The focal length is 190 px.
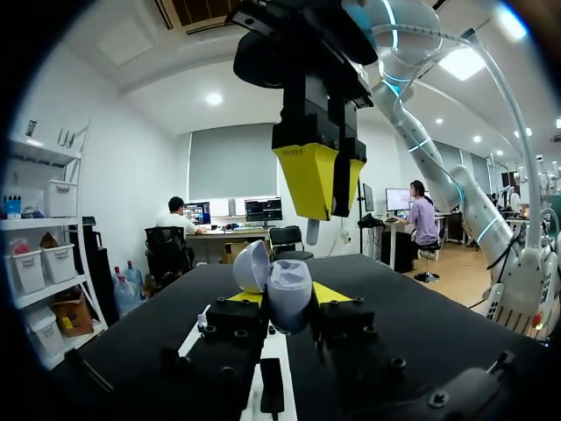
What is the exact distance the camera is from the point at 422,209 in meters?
1.686

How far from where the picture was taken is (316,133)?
0.067 metres

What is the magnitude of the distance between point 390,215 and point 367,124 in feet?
5.708

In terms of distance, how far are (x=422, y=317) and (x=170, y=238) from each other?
76.28 inches

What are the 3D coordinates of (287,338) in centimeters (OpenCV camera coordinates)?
(-0.2, 19.2, 23.7)

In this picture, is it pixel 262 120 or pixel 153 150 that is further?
pixel 262 120

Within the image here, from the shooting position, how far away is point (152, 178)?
2130mm

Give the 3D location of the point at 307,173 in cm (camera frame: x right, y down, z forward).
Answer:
(0.8, -1.8, 7.8)

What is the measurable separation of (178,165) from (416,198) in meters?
3.701

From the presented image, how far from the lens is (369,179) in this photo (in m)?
2.939

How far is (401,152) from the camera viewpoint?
9.710 ft

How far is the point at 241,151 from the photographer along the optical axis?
289.6 centimetres

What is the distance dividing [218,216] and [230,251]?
150.0cm

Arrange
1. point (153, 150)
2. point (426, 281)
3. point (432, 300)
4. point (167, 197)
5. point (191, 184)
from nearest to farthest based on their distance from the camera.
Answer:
point (432, 300)
point (426, 281)
point (153, 150)
point (167, 197)
point (191, 184)

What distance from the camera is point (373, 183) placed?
2.943 m

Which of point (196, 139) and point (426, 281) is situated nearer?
point (426, 281)

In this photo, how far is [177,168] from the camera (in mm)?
2814

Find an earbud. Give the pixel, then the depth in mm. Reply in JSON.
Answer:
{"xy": [312, 232], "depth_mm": 110}

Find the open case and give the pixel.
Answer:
(282, 288)
